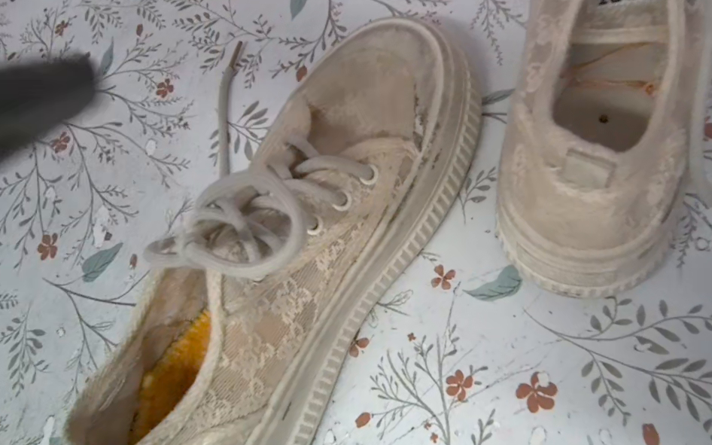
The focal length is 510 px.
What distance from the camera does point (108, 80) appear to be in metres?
0.409

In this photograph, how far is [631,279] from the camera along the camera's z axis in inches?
7.77

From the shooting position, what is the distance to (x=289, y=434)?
0.777 feet

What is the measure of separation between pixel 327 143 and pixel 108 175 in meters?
0.200

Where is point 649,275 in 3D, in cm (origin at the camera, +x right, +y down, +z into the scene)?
(13.3, 2.2, 21.1)

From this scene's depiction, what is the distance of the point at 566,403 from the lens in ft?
0.685

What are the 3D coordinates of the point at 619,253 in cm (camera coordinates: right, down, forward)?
(10.0, 1.1, 17.9)

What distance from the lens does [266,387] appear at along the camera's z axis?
21.2 centimetres

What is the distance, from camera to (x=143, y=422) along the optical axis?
23.0 centimetres

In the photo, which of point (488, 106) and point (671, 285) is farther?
point (488, 106)

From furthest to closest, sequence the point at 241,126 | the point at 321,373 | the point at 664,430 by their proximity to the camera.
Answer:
the point at 241,126 → the point at 321,373 → the point at 664,430

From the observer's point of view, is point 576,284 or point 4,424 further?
point 4,424

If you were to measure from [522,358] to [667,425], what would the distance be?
64mm

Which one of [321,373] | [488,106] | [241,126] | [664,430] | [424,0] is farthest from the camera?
[241,126]

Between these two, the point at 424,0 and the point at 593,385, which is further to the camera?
the point at 424,0

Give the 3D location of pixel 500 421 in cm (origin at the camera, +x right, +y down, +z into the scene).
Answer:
(6.6, 8.4, 21.8)

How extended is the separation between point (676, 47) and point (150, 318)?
230 mm

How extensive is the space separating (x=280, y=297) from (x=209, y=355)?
3.4cm

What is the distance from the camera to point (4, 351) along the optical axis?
0.357 m

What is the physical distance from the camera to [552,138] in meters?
0.165

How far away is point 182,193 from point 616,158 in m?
0.270

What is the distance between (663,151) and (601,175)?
0.035 metres

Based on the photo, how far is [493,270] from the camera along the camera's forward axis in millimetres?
242
